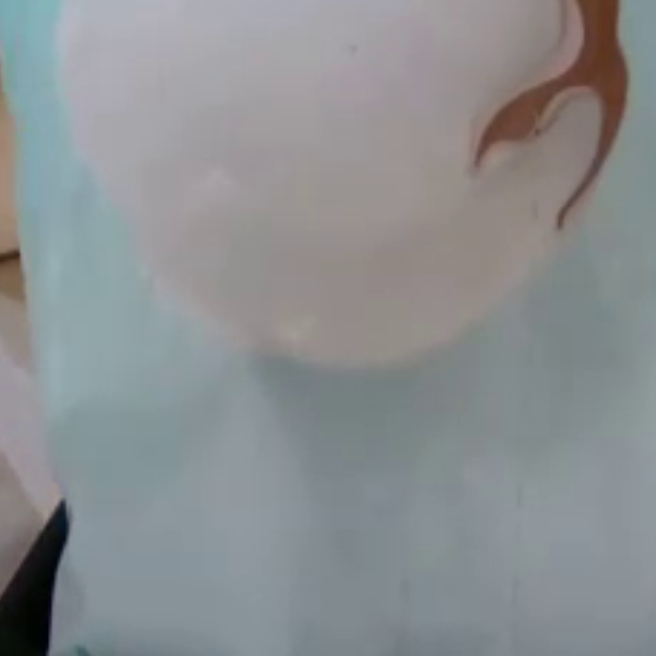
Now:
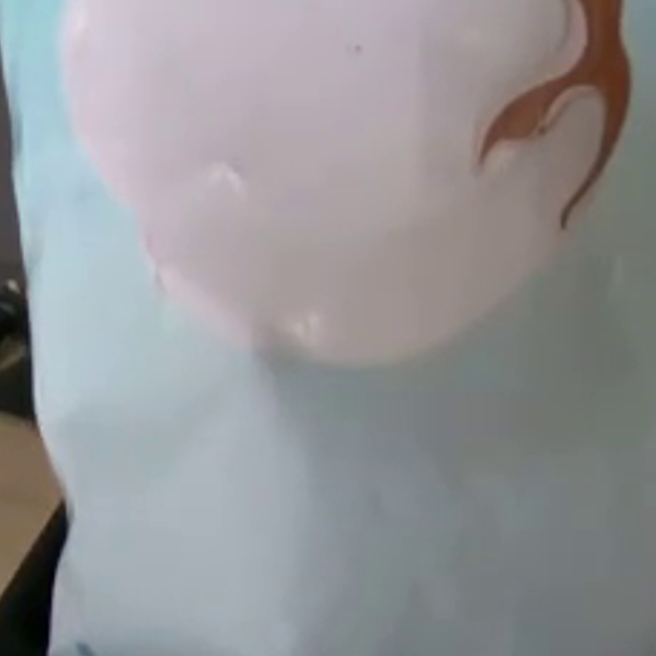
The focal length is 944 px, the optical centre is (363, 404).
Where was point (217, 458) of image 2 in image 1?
moved
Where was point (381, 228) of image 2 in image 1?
moved
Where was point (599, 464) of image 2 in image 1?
moved
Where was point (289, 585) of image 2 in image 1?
moved
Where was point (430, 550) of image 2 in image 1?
moved
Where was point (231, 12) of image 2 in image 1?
moved
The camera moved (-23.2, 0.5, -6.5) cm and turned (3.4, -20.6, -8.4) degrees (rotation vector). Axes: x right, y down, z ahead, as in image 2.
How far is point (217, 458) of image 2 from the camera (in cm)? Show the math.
Same point in image 1: it moved, so can't triangulate
Depth ≈ 6.5 cm
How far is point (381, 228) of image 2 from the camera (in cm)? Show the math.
Same point in image 1: it moved, so can't triangulate
Depth ≈ 5.9 cm
